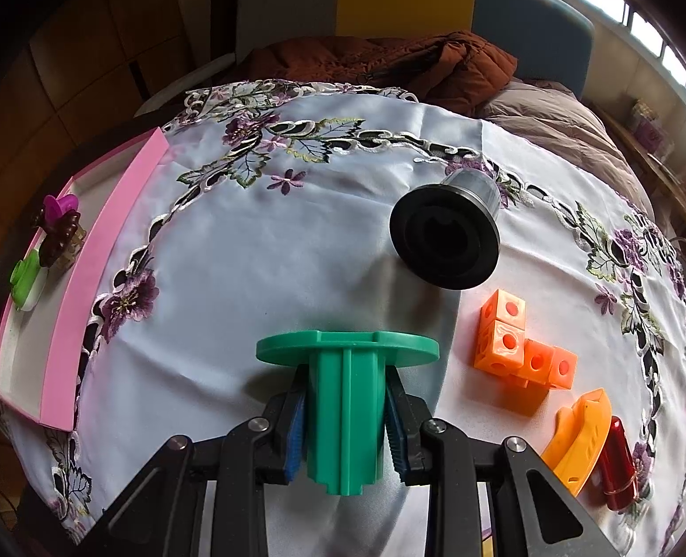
Q: Is the surface at (540, 338) or is the teal flanged spool at pixel (347, 387) the farther one from the camera? Answer in a sentence.
A: Comparing the teal flanged spool at pixel (347, 387) and the surface at (540, 338), the more distant object is the surface at (540, 338).
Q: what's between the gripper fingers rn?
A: a green flanged plastic piece
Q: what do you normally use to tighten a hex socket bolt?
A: an Allen key
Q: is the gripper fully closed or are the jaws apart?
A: The jaws are apart, with an object sitting between them.
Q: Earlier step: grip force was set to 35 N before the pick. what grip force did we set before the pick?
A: 35 N
Q: How far into the scene is the surface at (280, 444), counting from the camera in metres? Answer in a sentence.
A: The surface at (280, 444) is at a depth of 0.067 metres.
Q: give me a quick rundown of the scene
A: A two-fingered gripper is working over a table with a pale floral-embroidered cloth. On it are a pink-edged box at the left, a black round-based object, joined orange cubes, and orange and dark red items at the right. Behind the table there's a rust-brown padded jacket or similar bundle.
